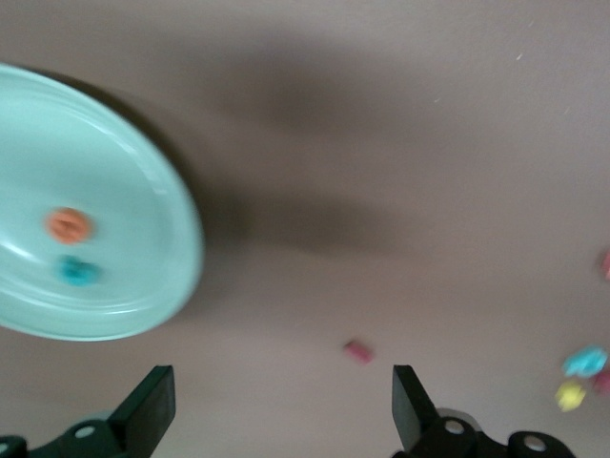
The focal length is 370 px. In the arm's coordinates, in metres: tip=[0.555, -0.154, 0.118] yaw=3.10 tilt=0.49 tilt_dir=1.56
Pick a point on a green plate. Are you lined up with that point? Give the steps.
Green plate: pixel (71, 153)
Where the gripper would land: (290, 225)
Offset right in the image ~ -0.135 m
Offset up in the image ~ 0.059 m
Image right, in the arm's axes = (cos(yaw), sin(yaw)) = (cos(3.10), sin(3.10)) = (-0.999, 0.042)
Image up, in the arm's axes = (-sin(yaw), cos(yaw)) = (-0.042, -0.999)
Move = offset right * image right + offset up * image up = -0.135 * (-0.999, 0.042) + 0.059 * (-0.042, -0.999) = (0.132, -0.065) m
Target = tip + move = (0.555, -0.154) + (0.132, -0.065) = (0.687, -0.219) m
Length of the move = sqrt(0.132**2 + (-0.065)**2) = 0.147 m
Lined up (within 0.02 m)? 0.147 >= 0.02, so no
